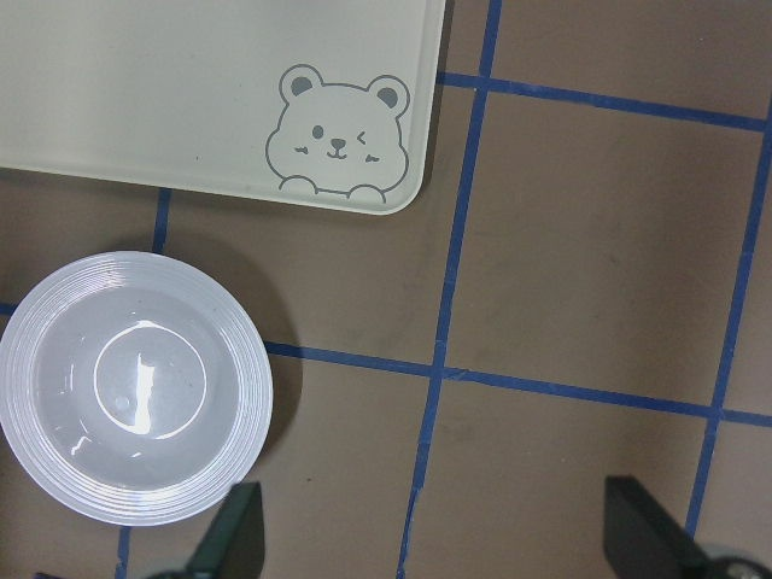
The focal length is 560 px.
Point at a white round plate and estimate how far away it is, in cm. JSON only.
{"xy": [138, 391], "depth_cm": 46.6}
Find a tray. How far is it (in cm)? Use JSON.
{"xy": [291, 101], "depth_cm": 44.9}
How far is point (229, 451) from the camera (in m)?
0.456
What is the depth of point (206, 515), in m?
0.483
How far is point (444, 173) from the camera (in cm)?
45.5
